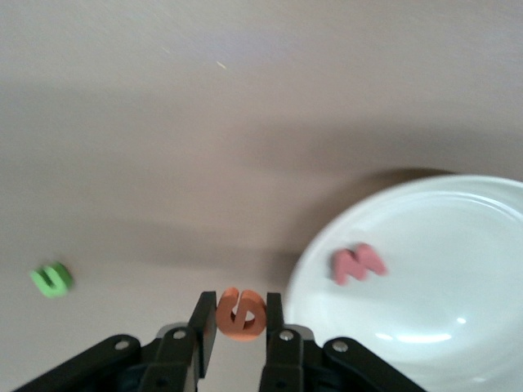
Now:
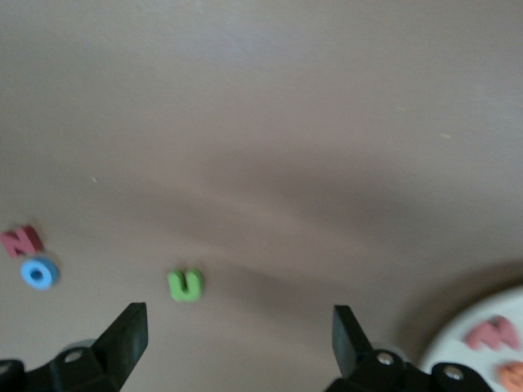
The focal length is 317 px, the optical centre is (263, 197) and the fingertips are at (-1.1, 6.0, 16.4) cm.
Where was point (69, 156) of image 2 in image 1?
out of view
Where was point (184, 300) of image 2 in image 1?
[53, 294]
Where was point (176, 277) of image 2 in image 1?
[39, 275]
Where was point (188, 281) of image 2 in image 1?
[50, 277]
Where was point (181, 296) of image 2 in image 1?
[50, 291]
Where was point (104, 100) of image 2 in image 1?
out of view
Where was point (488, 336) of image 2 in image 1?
[352, 267]
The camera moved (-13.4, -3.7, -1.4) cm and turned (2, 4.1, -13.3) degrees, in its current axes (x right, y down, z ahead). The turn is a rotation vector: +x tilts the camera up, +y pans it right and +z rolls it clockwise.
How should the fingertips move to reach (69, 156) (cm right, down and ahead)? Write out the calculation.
Same point in image 1: out of view, so can't triangulate
Depth ~ 22.4 cm
Right of the camera = (x - centre x) * depth / focal length = (69 - 263) * 22.4 / 317 = -13.7 cm
Down from the camera = (y - centre y) * depth / focal length = (156 - 197) * 22.4 / 317 = -2.9 cm
Offset = (right, down, depth) - fingertips = (-13.7, -2.9, 22.4) - (-1.1, 6.0, 16.4) = (-12.6, -8.9, 6.0) cm
Between the fingers? no
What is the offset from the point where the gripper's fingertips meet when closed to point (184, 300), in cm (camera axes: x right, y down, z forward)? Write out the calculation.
Same point in image 1: (53, 294)
Lens distortion: small
Without the rotation = (53, 294) rotated by (-2, -4.1, 13.3) degrees = (-3, 255)
Shift in x = -3 - 184 = -187 px
Pixels from centre = -3 - 263 = -266 px
Depth = (focal length * move right - pixels from centre * move ahead) / shift = (317 * (-13.4) - (-266) * (-1.4)) / (-187) = (-4247.8 - 372.4) / (-187) = -4620.2 / (-187) = 24.7 cm
Right of the camera = (x - centre x) * depth / focal length = (184 - 263) * 24.7 / 317 = -6.2 cm
Down from the camera = (y - centre y) * depth / focal length = (300 - 197) * 24.7 / 317 = 8.0 cm
Offset = (right, down, depth) - fingertips = (-6.2, 8.0, 24.7) - (-1.1, 6.0, 16.4) = (-5.1, 2.0, 8.3) cm
Between the fingers? no
